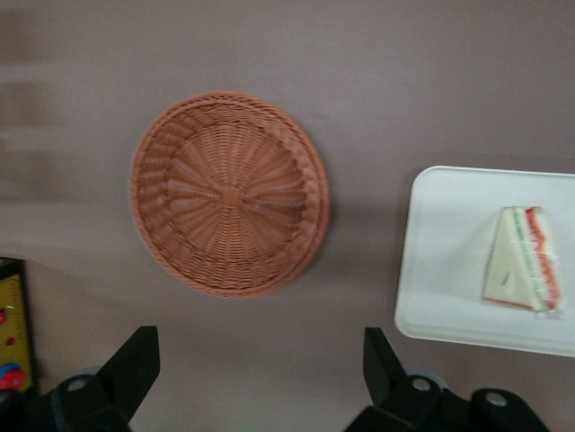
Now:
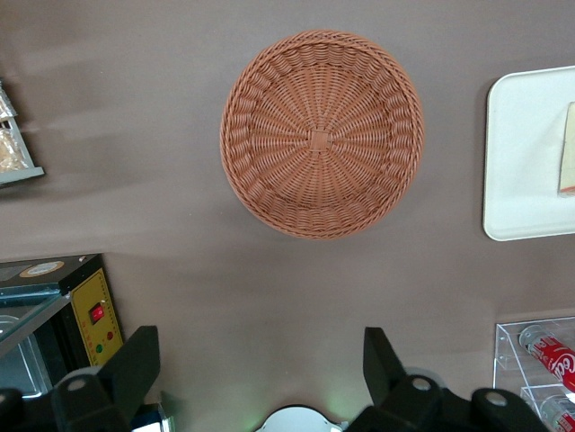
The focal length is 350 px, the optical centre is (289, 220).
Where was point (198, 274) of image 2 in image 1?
[108, 299]
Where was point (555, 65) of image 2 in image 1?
[490, 165]
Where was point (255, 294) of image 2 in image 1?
[159, 332]
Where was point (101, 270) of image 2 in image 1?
[16, 276]
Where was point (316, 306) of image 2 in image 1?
[216, 358]
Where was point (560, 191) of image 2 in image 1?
[484, 298]
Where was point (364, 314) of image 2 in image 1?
[262, 378]
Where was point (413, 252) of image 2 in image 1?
[319, 327]
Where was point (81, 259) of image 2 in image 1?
[0, 262]
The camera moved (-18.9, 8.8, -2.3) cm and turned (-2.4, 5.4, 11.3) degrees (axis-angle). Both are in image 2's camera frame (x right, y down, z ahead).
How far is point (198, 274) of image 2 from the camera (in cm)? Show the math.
Same point in image 1: (108, 299)
Lens distortion: small
Corrected for the turn = (108, 299) rotated by (2.4, -5.4, -11.3) degrees = (85, 326)
Disparity in x = 85 - 198 = -113 px
Pixels from centre = 85 - 289 = -204 px
Depth = (focal length × move right - pixels from centre × move ahead) / disparity = (350 × (-18.9) - (-204) × (-2.3)) / (-113) = (-6615 - 469.2) / (-113) = -7084.2 / (-113) = 62.7 cm
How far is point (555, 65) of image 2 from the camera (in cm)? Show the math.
Same point in image 1: (490, 165)
Lens distortion: small
Corrected for the turn = (490, 165) rotated by (2.4, -5.4, -11.3) degrees = (435, 119)
Disparity in x = 435 - 555 = -120 px
Pixels from centre = 435 - 289 = 146 px
Depth = (focal length × move right - pixels from centre × move ahead) / disparity = (350 × (-18.9) - 146 × (-2.3)) / (-120) = (-6615 - (-335.8)) / (-120) = -6279.2 / (-120) = 52.3 cm
